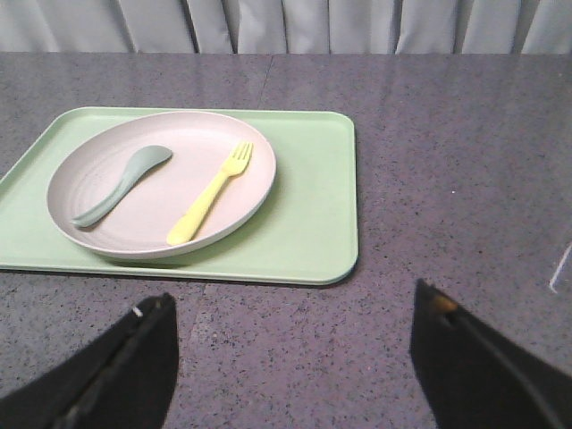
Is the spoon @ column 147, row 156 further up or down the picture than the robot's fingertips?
Up.

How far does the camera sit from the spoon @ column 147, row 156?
48.3 cm.

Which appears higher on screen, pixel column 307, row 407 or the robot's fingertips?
The robot's fingertips.

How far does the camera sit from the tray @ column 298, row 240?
40.5 cm.

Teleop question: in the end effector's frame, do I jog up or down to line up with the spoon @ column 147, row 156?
Down.

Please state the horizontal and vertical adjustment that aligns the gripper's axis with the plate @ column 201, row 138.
Left 10.3 cm; down 4.0 cm.

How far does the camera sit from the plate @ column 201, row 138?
52.2 cm.

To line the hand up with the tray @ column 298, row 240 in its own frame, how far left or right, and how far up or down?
Right 1.0 cm; down 10.3 cm.

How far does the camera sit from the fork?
41.0 cm.

